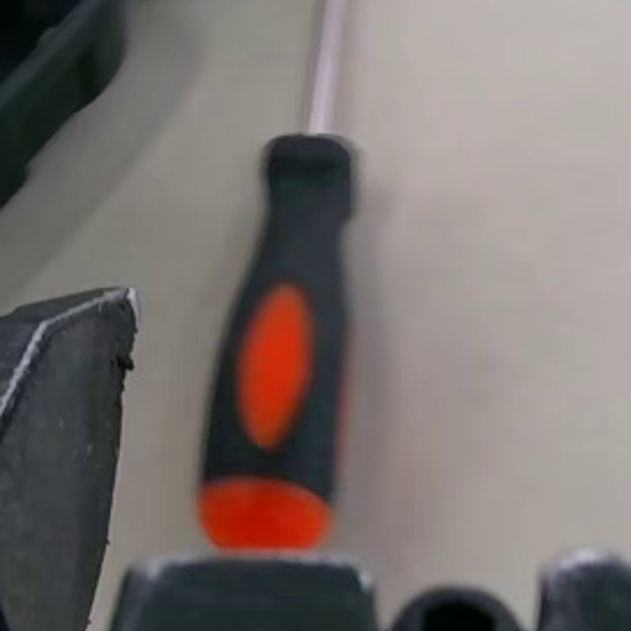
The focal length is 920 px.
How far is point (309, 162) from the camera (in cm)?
19.7
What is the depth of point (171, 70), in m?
0.228
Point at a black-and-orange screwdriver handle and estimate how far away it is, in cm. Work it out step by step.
Pixel: (272, 434)
Opposite edges: (225, 337), (347, 347)
Size in pixels = √((347 - 225)² + (347 - 337)²) = 122 px
True size ≈ 2.2 cm
Distance = focal length · true size / size in pixels = 920 · 2.2 / 122 = 16.6 cm
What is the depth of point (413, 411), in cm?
16.9
